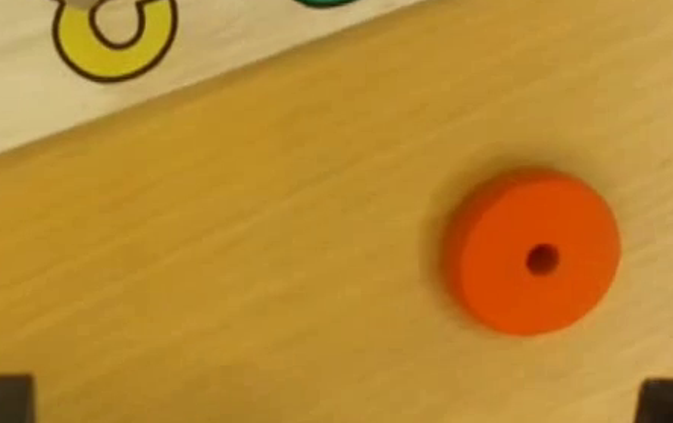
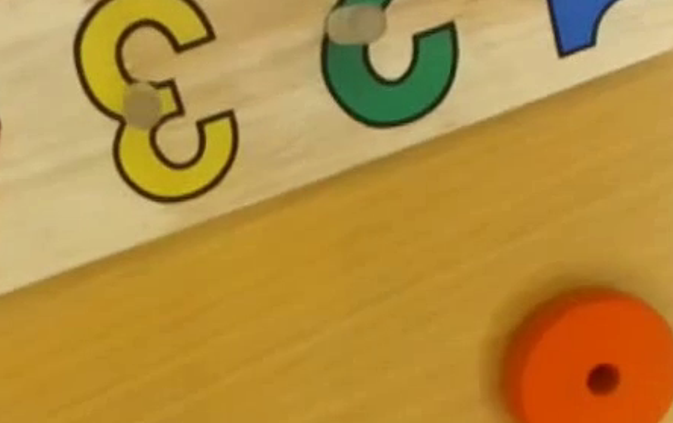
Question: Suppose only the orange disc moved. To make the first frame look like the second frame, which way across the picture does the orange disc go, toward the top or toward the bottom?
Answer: toward the bottom

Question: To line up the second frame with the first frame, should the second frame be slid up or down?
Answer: up

